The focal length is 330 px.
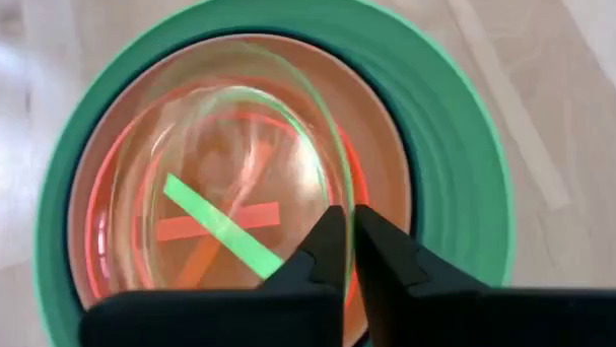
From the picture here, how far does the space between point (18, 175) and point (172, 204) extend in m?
0.165

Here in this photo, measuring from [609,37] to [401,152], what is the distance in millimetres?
152

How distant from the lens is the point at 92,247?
0.180 meters

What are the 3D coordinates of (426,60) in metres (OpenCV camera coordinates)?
(0.062, -0.059, 0.169)

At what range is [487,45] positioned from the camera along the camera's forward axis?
0.657 ft

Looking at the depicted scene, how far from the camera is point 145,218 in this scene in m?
0.178

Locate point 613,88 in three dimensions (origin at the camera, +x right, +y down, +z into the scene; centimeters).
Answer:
(17.2, -4.8, 18.0)

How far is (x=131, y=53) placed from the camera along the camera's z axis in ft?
0.643

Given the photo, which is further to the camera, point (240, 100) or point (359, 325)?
point (240, 100)

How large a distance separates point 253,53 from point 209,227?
9.4cm

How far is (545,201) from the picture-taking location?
17.6cm

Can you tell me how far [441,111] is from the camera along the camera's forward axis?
0.531ft

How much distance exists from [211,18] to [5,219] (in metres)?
0.215

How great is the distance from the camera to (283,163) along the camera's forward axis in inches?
6.49

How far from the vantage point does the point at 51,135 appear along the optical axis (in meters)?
0.252

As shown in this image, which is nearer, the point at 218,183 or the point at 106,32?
the point at 218,183

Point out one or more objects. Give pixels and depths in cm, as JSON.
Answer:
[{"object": "translucent lime plate", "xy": [232, 141], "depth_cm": 17.3}]

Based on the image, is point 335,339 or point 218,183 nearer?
point 335,339
